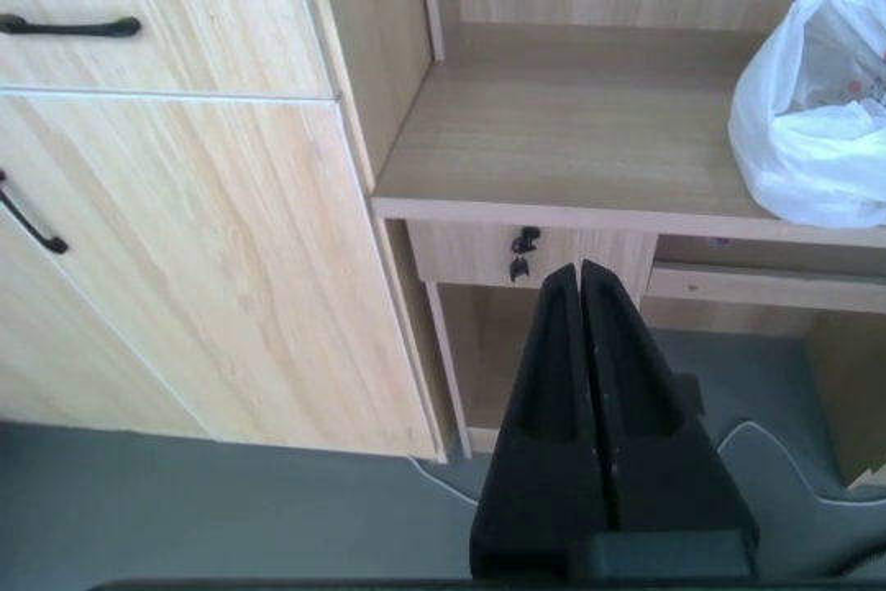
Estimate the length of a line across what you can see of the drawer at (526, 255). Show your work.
Actual size ≈ 26.7 cm
Edge pixels: (414, 248), (649, 264)
Size in the image = √((649 − 414)² + (264 − 248)²) = 236 px
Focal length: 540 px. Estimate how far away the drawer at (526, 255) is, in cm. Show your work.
Distance from the camera = focal length × actual size ÷ size in the image = 540 × 26.7 ÷ 236 = 61.1 cm
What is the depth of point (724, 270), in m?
0.614
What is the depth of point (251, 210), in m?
0.558
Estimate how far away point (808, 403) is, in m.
1.096
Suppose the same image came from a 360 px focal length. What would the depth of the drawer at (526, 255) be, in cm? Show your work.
Distance from the camera = focal length × actual size ÷ size in the image = 360 × 26.7 ÷ 236 = 40.7 cm
